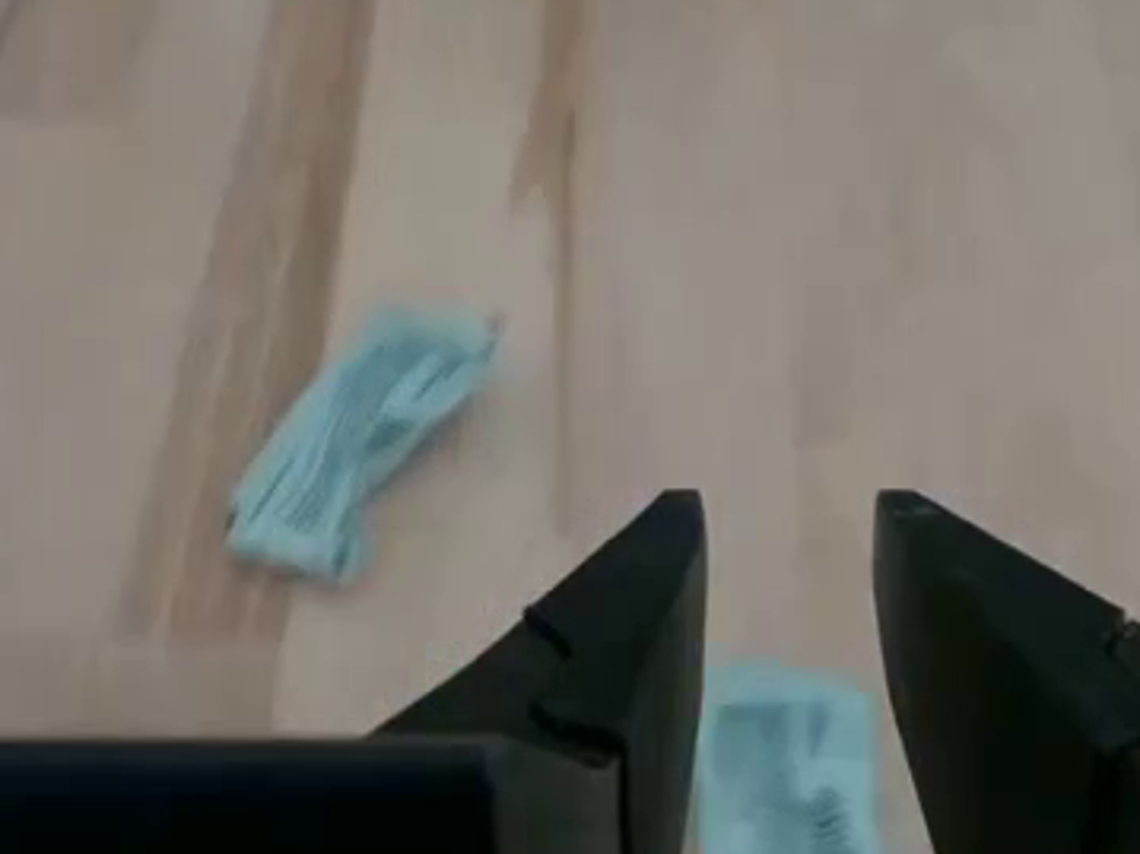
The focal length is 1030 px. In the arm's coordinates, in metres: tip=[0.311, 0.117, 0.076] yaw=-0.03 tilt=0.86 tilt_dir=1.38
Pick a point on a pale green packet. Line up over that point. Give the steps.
Pale green packet: pixel (789, 731)
Spot straight below the gripper: (658, 685)
Offset right in the picture: about 0.023 m
Offset up in the picture: about -0.007 m
Picture right, in the arm's axes = (cos(yaw), sin(yaw)) = (cos(-0.03), sin(-0.03)) = (1.000, -0.030)
Picture up, in the arm's axes = (-sin(yaw), cos(yaw)) = (0.030, 1.000)
Move = offset right * picture right + offset up * picture up = 0.023 * (1.000, -0.030) + (-0.007) * (0.030, 1.000) = (0.023, -0.008) m
Target = tip + move = (0.311, 0.117) + (0.023, -0.008) = (0.334, 0.109) m
Length of the move = sqrt(0.023^2 + (-0.008)^2) = 0.024 m
Lined up before the move (within 0.02 m)? 0.024 >= 0.02, so no
